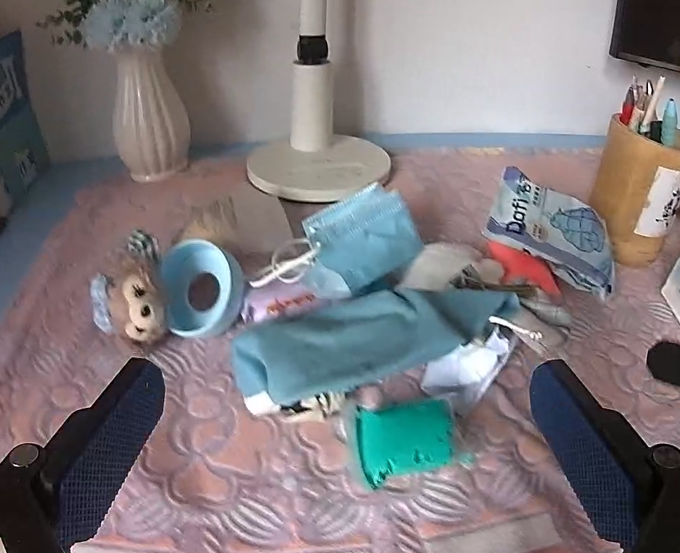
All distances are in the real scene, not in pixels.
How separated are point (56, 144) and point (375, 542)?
24.33 inches

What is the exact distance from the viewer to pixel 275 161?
45.6cm

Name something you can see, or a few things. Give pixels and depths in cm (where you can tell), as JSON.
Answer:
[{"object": "blue cloth", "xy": [363, 334]}, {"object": "small plush toy", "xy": [136, 306], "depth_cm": 25.1}, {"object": "wipes pack", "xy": [555, 237], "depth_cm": 31.2}]

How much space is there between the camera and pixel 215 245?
296 mm

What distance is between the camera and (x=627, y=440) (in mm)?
70

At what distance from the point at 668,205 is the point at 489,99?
320 mm

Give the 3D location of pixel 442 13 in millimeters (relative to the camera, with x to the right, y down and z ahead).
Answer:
(130, -326, 466)

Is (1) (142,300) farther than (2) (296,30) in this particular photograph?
No

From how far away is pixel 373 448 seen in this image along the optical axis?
21.6 cm

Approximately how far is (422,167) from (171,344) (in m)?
0.332

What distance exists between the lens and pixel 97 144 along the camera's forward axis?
0.522m

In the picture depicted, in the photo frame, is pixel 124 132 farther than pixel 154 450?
Yes

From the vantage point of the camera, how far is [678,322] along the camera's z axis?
29.5 centimetres

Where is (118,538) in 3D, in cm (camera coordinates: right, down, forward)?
(-11.8, 14.4, 18.3)

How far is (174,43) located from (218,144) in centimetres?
14.8

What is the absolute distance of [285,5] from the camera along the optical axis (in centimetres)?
44.2

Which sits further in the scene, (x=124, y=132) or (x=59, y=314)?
(x=124, y=132)

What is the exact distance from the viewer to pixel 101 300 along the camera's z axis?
0.855 feet
